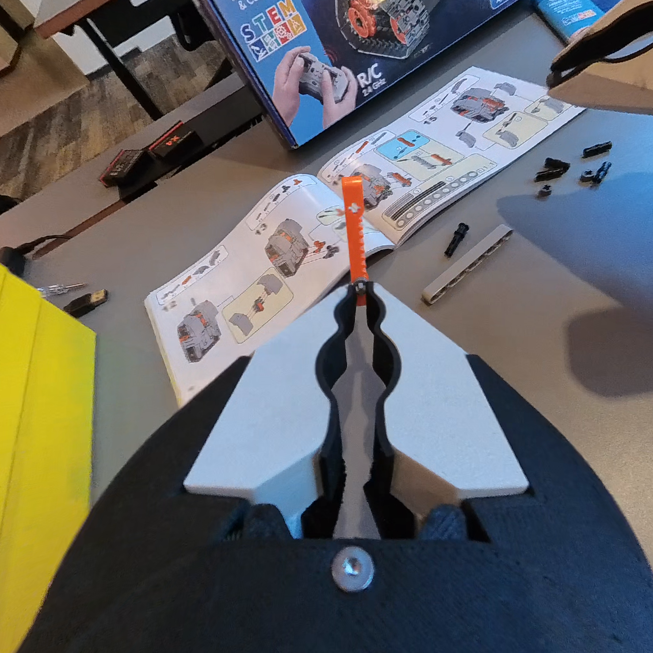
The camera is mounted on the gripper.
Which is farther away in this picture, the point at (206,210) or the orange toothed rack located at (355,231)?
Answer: point at (206,210)
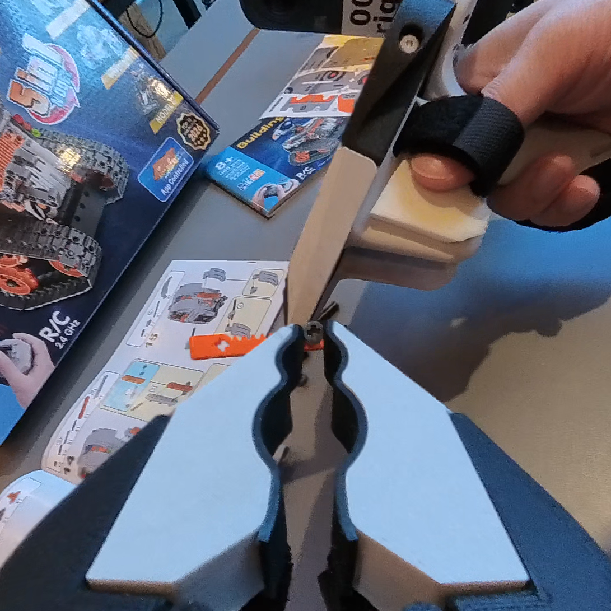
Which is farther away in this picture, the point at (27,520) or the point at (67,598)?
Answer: point at (27,520)
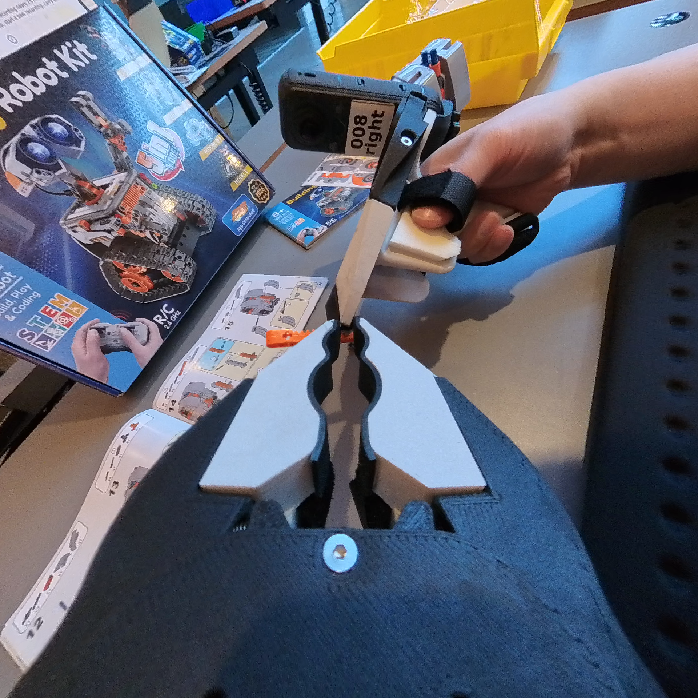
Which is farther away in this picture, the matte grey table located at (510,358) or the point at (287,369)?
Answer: matte grey table located at (510,358)
